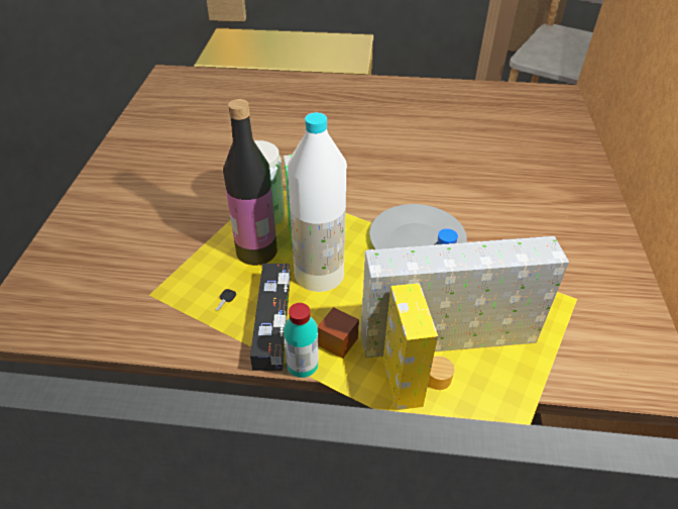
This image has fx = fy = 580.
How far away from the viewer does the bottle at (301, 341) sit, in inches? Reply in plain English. That's 31.7 in.
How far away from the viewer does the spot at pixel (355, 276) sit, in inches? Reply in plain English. That's 40.1 in.
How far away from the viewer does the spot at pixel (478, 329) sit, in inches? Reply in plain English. That's 34.5 in.
